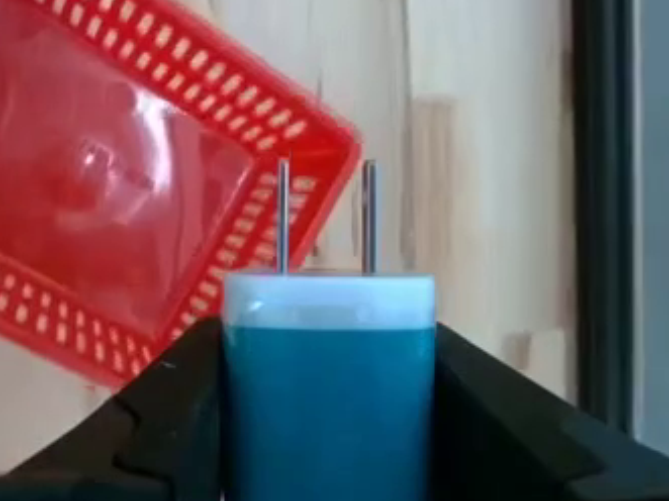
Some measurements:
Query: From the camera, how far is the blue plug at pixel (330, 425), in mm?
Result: 86 mm
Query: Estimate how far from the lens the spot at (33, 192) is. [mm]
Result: 229 mm
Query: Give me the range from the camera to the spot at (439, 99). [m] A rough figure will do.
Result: 0.31 m
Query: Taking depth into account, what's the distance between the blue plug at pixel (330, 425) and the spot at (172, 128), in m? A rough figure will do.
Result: 0.19 m
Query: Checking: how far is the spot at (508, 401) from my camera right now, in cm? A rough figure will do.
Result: 8 cm
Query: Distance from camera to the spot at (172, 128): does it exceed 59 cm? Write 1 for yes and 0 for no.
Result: 0
